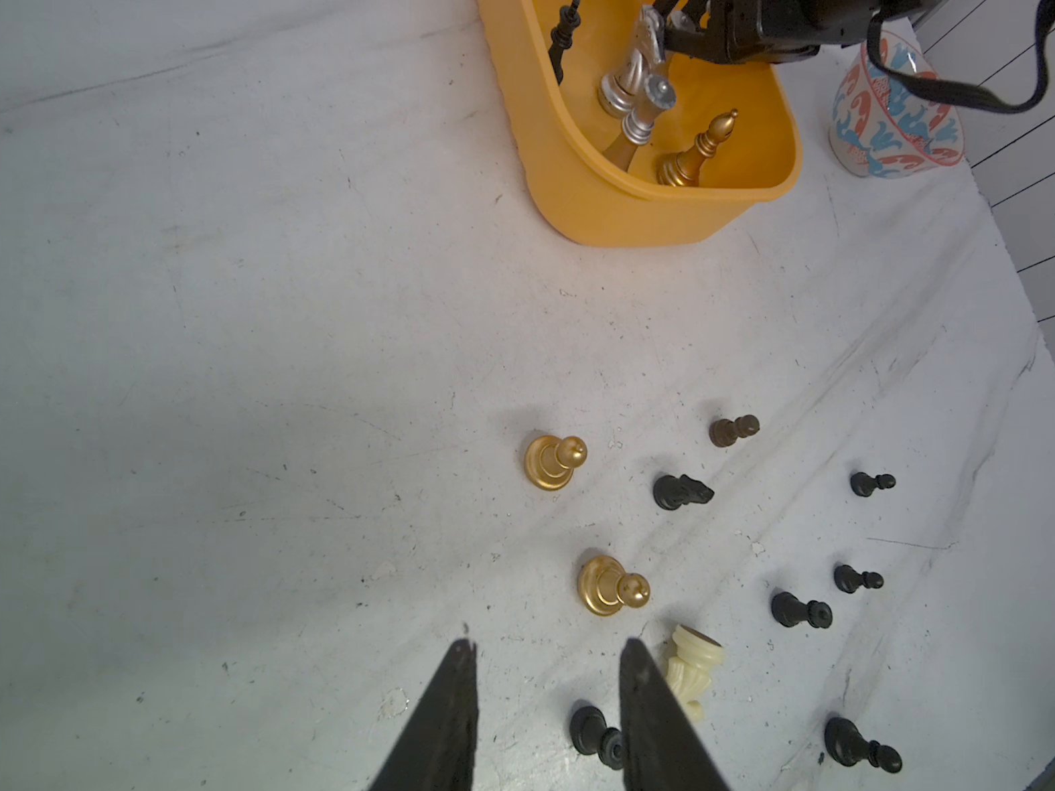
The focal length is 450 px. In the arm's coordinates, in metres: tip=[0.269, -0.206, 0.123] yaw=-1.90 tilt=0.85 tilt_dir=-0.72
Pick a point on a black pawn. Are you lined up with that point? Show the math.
Black pawn: at (594, 731)
Going straight down, the gripper lands at: (436, 607)
Gap right in the picture ≈ 0.067 m
Gap up in the picture ≈ -0.048 m
Picture right, in the arm's axes = (cos(yaw), sin(yaw)) = (cos(-1.90), sin(-1.90)) = (-0.323, -0.946)
Picture up, in the arm's axes = (-sin(yaw), cos(yaw)) = (0.946, -0.323)
Move = gap right × picture right + gap up × picture up = 0.067 × (-0.323, -0.946) + (-0.048) × (0.946, -0.323) = (-0.067, -0.048) m
New position = tip + move = (0.269, -0.206) + (-0.067, -0.048) = (0.202, -0.254) m
Length of the move = √((-0.067)² + (-0.048)²) = 0.082 m
Lined up (within 0.02 m)? 0.082 ≥ 0.02, so no
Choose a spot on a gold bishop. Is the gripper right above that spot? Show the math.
Gold bishop: at (701, 149)
Going straight down, the gripper lands at: (436, 607)
Gap right in the picture ≈ 0.137 m
Gap up in the picture ≈ 0.238 m
Picture right, in the arm's axes = (cos(yaw), sin(yaw)) = (cos(-1.90), sin(-1.90)) = (-0.323, -0.946)
Picture up, in the arm's axes = (-sin(yaw), cos(yaw)) = (0.946, -0.323)
Move = gap right × picture right + gap up × picture up = 0.137 × (-0.323, -0.946) + 0.238 × (0.946, -0.323) = (0.181, -0.206) m
New position = tip + move = (0.269, -0.206) + (0.181, -0.206) = (0.450, -0.412) m
Length of the move = √(0.181² + (-0.206)²) = 0.274 m
Lined up (within 0.02 m)? 0.274 ≥ 0.02, so no
